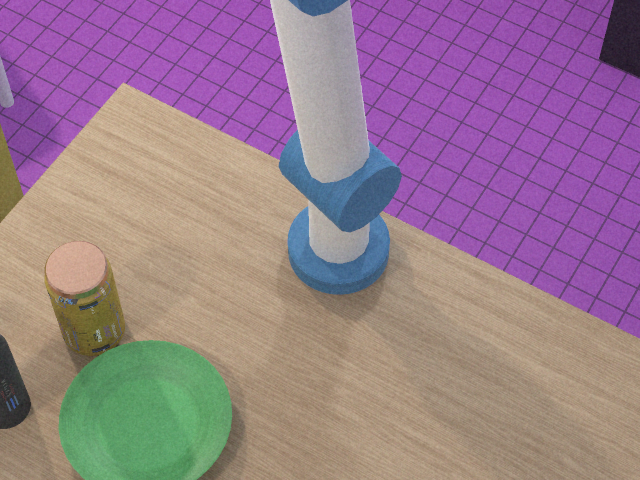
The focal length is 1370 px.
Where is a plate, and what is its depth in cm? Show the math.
Pixel: (145, 414)
Edge pixels: (60, 410), (231, 410)
Size in pixels = 231 - 60 = 171 px
Actual size ~ 20.4 cm
Distance from the camera = focal length * actual size / size in pixels = 1370 * 20.4 / 171 = 163.4 cm
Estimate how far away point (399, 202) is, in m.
2.65
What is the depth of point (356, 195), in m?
1.57
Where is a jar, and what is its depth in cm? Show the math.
Pixel: (84, 298)
Edge pixels: (53, 308), (115, 288)
Size in pixels = sqrt((115 - 53)**2 + (308 - 288)**2) = 65 px
Actual size ~ 7.7 cm
Distance from the camera = focal length * actual size / size in pixels = 1370 * 7.7 / 65 = 162.3 cm
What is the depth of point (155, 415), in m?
1.66
